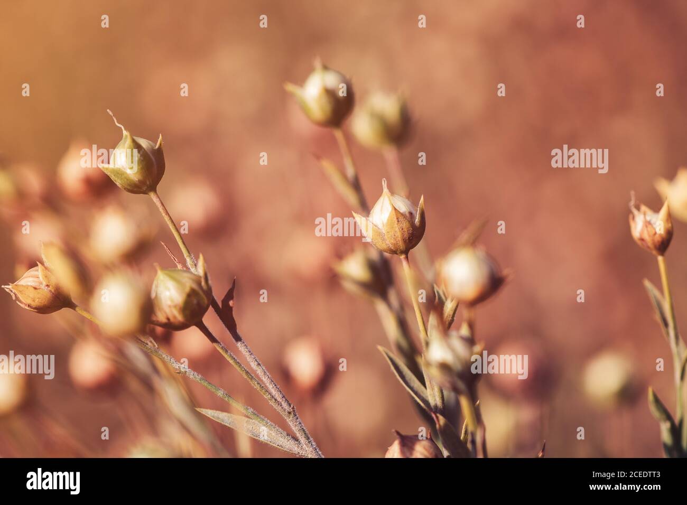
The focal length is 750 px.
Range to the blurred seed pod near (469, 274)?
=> The blurred seed pod near (469, 274) sits about 0.09 m away.
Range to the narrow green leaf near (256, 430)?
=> The narrow green leaf near (256, 430) sits about 0.09 m away.
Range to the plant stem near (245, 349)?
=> The plant stem near (245, 349) sits about 0.09 m away.
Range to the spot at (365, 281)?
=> The spot at (365, 281) sits about 0.12 m away.
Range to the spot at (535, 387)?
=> The spot at (535, 387) sits about 0.13 m away.
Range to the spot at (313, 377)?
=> The spot at (313, 377) sits about 0.13 m away.
